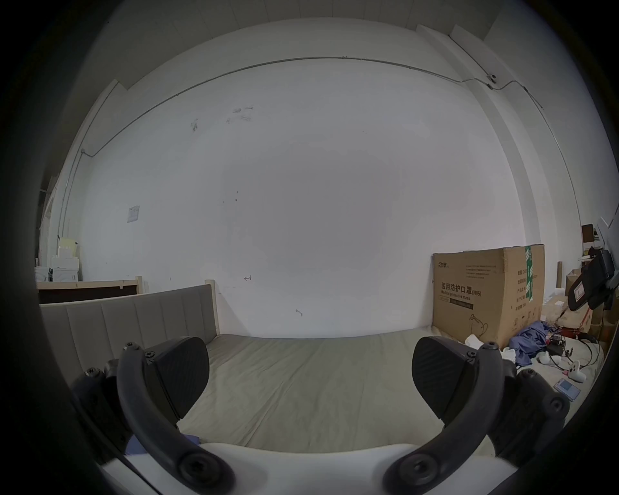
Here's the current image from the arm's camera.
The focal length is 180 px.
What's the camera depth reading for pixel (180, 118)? 133.0 centimeters
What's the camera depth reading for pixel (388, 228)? 111.4 centimeters
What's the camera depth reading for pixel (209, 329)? 97.9 centimeters
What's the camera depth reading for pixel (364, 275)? 110.3 centimeters
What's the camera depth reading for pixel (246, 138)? 123.5 centimeters
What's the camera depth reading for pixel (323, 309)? 110.0 centimeters
